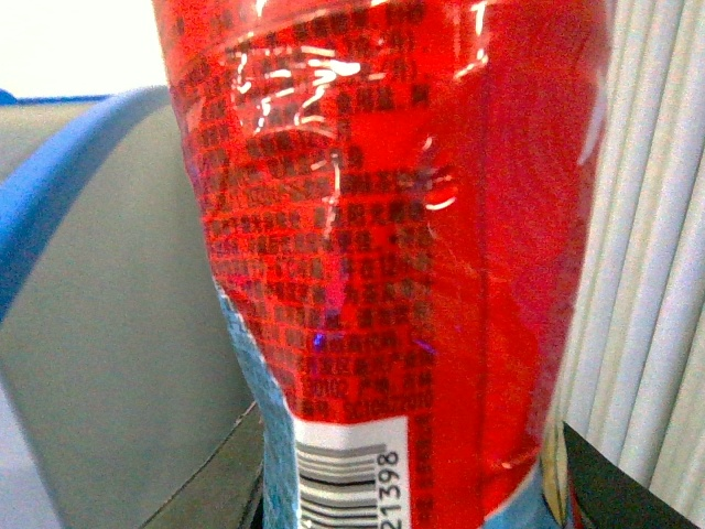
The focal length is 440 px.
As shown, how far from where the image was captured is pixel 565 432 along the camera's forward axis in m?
0.075

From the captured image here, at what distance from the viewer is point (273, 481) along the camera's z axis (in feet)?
0.212

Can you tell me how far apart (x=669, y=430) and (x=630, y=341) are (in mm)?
88

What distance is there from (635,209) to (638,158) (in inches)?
1.92

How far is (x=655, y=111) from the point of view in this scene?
0.389 meters

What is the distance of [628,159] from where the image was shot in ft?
1.386

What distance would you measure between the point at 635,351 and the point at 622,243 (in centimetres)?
10.9

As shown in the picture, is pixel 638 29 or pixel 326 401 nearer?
pixel 326 401

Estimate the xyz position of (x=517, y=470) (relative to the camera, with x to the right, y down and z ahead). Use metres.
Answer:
(0.024, 0.030, 0.065)

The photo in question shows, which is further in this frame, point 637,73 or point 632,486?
point 637,73

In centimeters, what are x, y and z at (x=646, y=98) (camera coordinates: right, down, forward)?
(26.7, -15.6, 39.5)

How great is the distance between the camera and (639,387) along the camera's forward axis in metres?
0.438

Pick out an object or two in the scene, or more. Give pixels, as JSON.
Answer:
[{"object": "drink", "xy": [386, 254]}, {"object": "fridge", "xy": [44, 193]}]

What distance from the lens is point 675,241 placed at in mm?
385

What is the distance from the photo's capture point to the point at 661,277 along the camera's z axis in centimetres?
40.1

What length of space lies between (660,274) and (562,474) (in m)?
0.419

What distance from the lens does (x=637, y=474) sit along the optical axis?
1.493 ft
